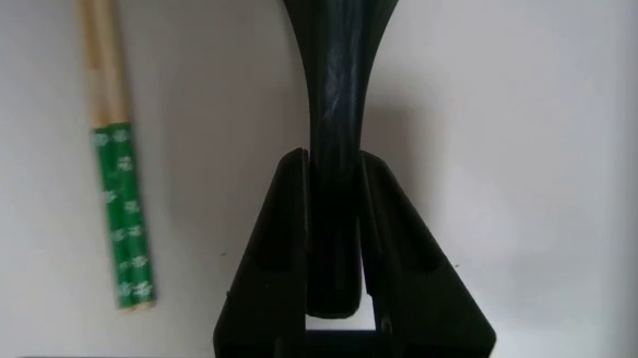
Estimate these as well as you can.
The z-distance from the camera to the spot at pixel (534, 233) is 0.151 m.
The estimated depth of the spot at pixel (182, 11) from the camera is 0.125 m.
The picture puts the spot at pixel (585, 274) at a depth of 0.156 m.
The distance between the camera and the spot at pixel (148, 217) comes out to 0.145 m.
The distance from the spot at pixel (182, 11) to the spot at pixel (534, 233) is 0.164 m.
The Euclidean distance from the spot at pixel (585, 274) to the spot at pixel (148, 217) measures 0.187 m.
